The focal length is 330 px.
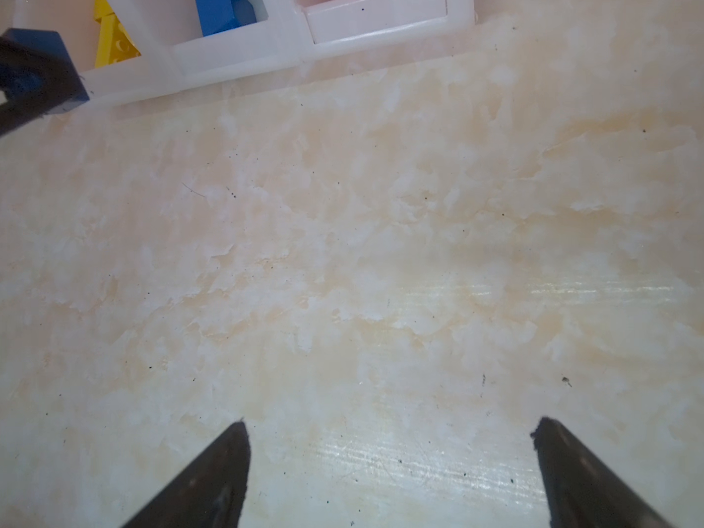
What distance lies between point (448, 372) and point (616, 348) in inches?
3.75

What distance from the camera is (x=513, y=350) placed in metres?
0.193

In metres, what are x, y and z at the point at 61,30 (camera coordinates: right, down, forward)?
(-0.251, -0.192, 0.317)

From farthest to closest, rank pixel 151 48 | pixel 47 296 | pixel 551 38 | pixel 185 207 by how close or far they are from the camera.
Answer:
1. pixel 47 296
2. pixel 185 207
3. pixel 151 48
4. pixel 551 38

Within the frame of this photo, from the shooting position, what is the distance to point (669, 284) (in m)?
0.159

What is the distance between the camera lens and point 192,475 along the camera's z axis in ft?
0.255

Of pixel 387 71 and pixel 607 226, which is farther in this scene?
pixel 387 71

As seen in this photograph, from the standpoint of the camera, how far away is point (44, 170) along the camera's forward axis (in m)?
0.417

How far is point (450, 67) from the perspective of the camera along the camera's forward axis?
21.7 cm

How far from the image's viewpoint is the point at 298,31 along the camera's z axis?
0.221 meters

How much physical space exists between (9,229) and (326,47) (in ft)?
1.460

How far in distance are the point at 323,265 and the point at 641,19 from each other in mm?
246

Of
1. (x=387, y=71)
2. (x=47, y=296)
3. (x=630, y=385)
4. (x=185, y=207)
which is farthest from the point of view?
(x=47, y=296)

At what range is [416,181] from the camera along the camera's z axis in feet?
0.736

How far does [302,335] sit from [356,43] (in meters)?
0.194

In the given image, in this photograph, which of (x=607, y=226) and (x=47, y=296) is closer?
(x=607, y=226)

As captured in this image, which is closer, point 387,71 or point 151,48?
point 387,71

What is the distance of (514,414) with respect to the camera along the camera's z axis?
0.626ft

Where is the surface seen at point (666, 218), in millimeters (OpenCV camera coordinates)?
(171, -23, 161)

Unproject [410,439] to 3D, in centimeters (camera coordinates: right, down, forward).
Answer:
(3.9, 10.6, 21.8)

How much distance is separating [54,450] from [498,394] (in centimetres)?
43.0

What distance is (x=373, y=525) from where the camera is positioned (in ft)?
0.742

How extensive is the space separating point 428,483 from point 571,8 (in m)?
0.292
